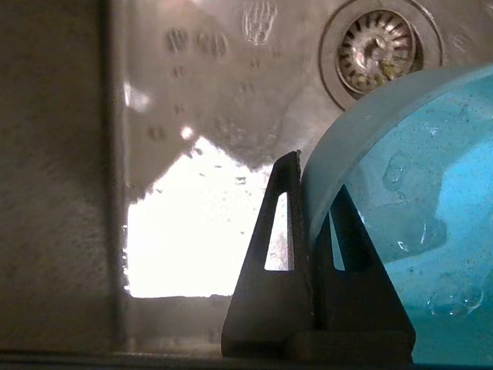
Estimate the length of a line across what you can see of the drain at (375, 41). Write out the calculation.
Physical size ~ 11.6 cm
Opposite edges: (319, 67), (430, 17)
Size in pixels = sqrt((430 - 319)**2 + (67 - 17)**2) = 122 px
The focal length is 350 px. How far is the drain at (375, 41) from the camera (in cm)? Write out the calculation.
Distance from the camera = focal length * physical size / size in pixels = 350 * 11.6 / 122 = 33.3 cm
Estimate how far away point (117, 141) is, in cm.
29.7
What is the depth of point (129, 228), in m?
0.307
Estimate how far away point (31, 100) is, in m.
0.192
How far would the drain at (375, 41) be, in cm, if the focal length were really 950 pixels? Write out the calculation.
Distance from the camera = focal length * physical size / size in pixels = 950 * 11.6 / 122 = 90.3 cm
